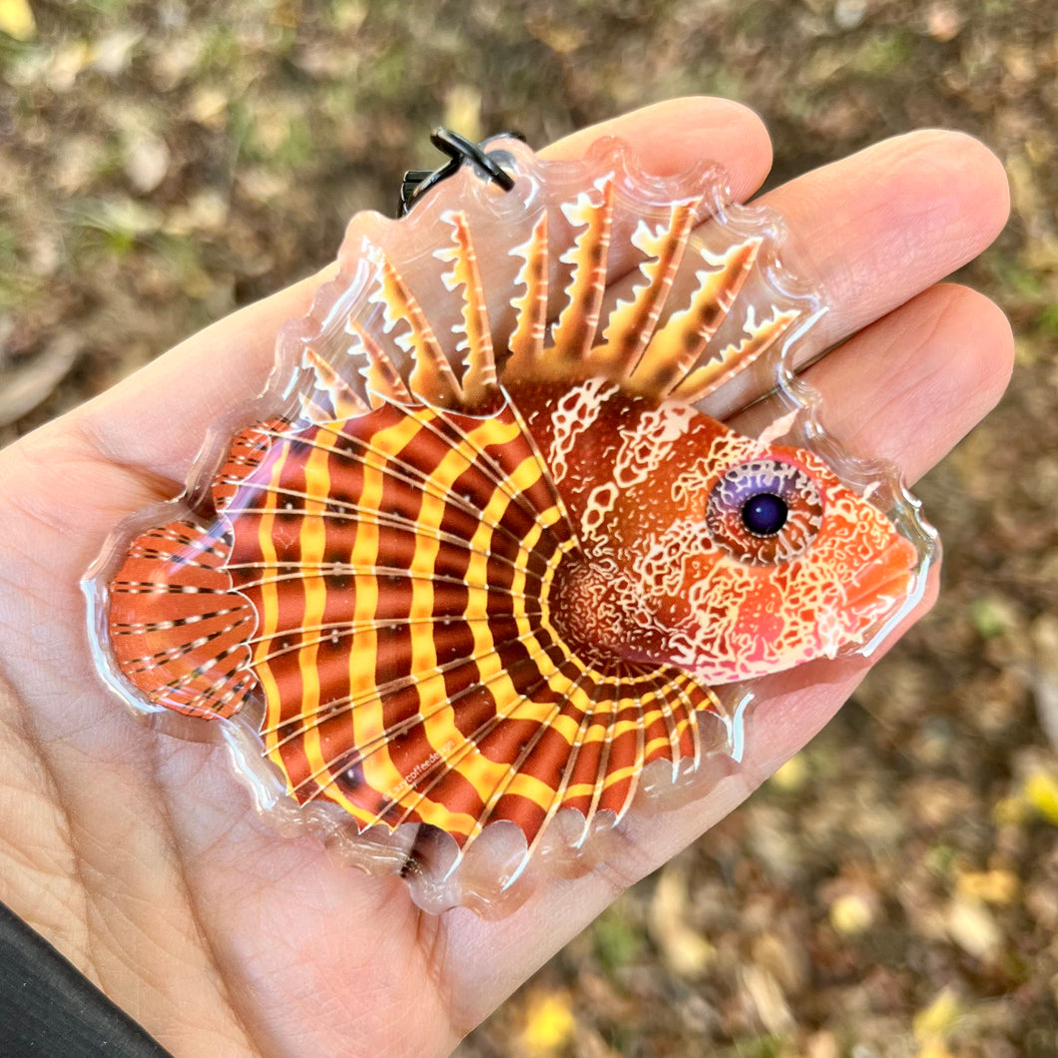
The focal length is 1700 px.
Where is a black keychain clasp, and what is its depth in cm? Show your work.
Location: (453, 165)
Opposite edges: (400, 188), (524, 137)
Size in the image = √((524 - 400)² + (188 - 137)²) = 134 px
True size ≈ 1.3 cm
Depth = focal length × true size / size in the image = 1700 × 1.3 / 134 = 16.5 cm
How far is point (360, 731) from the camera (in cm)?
16.2
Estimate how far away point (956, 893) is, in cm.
21.4
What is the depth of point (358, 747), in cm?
16.3
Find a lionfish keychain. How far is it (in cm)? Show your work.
Location: (510, 524)
Opposite edges: (231, 746), (808, 288)
Size in the image = √((808 - 231)² + (746 - 288)²) = 737 px
True size ≈ 7.0 cm
Depth = focal length × true size / size in the image = 1700 × 7.0 / 737 = 16.1 cm
